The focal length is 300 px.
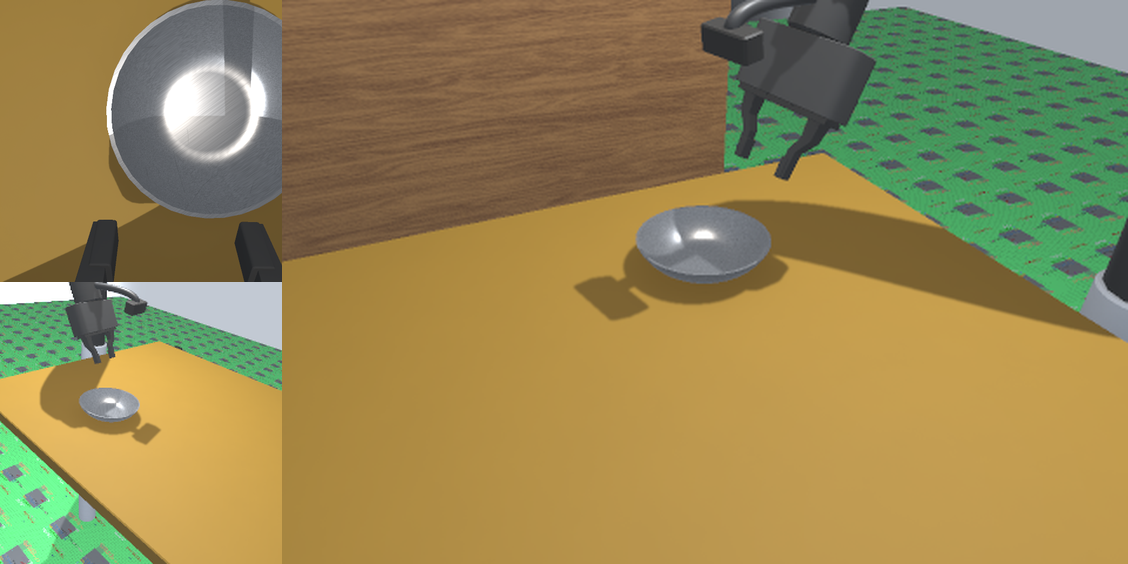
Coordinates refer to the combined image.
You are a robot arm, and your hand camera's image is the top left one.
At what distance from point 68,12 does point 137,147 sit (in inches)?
4.32

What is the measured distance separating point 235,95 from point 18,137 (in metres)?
0.167

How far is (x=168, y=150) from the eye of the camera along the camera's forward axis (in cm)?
22.8

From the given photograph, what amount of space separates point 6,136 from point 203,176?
15.2 centimetres

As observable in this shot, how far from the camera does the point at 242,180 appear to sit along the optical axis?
0.722 ft

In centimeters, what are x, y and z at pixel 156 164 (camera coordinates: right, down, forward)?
(1.1, 1.7, 22.1)

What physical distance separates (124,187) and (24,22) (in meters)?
0.143

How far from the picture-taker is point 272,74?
0.695ft

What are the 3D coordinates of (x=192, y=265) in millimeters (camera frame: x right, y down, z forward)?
(42, 102, 247)

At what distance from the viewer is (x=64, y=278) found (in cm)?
25.0

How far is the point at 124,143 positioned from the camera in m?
0.208

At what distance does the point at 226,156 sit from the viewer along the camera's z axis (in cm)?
22.9

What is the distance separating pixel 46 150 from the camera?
234 mm

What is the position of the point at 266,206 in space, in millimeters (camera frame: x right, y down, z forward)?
(100, 52, 239)

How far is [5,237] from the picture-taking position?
24.5cm

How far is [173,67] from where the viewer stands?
0.218 m
